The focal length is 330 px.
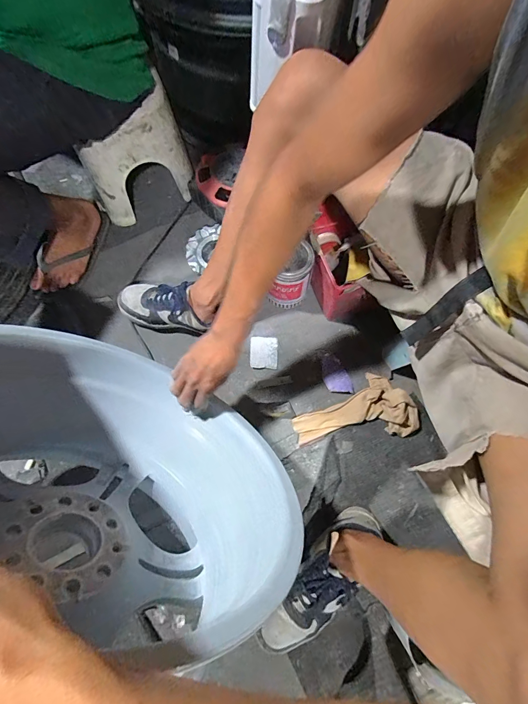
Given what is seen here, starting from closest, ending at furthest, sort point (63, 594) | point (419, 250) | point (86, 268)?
point (63, 594), point (419, 250), point (86, 268)

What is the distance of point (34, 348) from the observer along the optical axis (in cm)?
45.7

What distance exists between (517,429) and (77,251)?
845 millimetres

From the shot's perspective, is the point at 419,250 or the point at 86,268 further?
the point at 86,268

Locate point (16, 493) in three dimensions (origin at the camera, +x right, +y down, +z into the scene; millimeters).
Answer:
(-333, 191, 443)

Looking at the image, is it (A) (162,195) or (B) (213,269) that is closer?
(B) (213,269)

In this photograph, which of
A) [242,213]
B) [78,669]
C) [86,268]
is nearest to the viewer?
[78,669]

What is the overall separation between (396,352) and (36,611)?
0.66 m

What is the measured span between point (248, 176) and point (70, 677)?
0.53m

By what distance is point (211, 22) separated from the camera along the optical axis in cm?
58.3

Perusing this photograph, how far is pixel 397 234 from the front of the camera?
450mm

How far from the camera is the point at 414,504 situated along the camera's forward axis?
0.61m

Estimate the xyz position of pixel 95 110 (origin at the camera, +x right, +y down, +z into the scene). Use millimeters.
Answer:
(-270, -386, 527)

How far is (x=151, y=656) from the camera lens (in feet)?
0.63

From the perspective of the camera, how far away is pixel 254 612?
0.25 m

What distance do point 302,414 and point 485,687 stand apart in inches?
18.03

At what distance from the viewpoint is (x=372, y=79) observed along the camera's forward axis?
24.5 cm

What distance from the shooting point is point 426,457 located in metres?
0.64

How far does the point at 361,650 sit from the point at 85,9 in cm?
138.6

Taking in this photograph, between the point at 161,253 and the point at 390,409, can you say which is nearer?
the point at 390,409

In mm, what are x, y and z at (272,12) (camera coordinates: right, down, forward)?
(10, -419, 407)

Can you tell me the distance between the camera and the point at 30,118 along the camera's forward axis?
0.47m

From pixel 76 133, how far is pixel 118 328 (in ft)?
1.17
